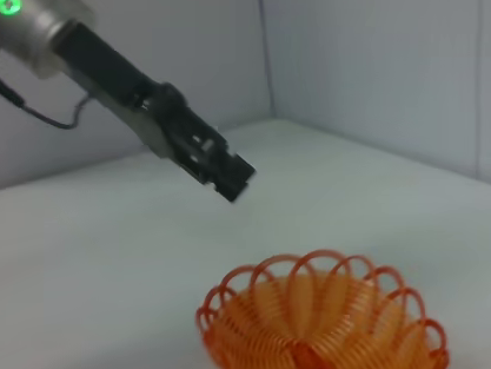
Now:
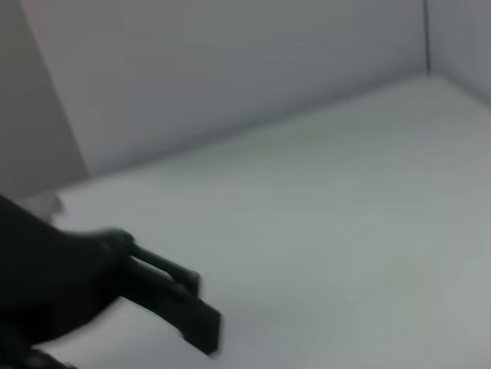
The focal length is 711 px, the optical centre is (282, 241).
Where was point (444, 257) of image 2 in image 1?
[295, 204]
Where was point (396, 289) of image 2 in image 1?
[259, 224]
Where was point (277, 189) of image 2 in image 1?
[155, 180]
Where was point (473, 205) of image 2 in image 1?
[315, 176]
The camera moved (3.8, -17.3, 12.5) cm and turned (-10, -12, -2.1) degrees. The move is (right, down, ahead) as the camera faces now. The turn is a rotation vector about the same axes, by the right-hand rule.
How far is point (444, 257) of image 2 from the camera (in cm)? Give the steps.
In image 1: (295, 204)
Lens distortion: small
With the camera's turn undone = (295, 204) rotated by (10, 12, 2.1) degrees = (453, 77)
Parallax in y = 77 - 257 = -180 px
Pixels from centre = 77 - 241 = -164 px
Depth = (focal length * move down - pixels from centre * move ahead) / parallax = (711 * (-17.3) - (-164) * 12.5) / (-180) = (-12300.3 - (-2050)) / (-180) = -10250.3 / (-180) = 56.9 cm
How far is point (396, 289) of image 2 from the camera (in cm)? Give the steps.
In image 1: (259, 224)
Lens distortion: small
With the camera's turn undone = (259, 224) rotated by (10, 12, 2.1) degrees = (414, 98)
Parallax in y = 98 - 289 = -191 px
Pixels from centre = 98 - 241 = -143 px
Depth = (focal length * move down - pixels from centre * move ahead) / parallax = (711 * (-17.3) - (-143) * 12.5) / (-191) = (-12300.3 - (-1787.5)) / (-191) = -10512.8 / (-191) = 55.0 cm
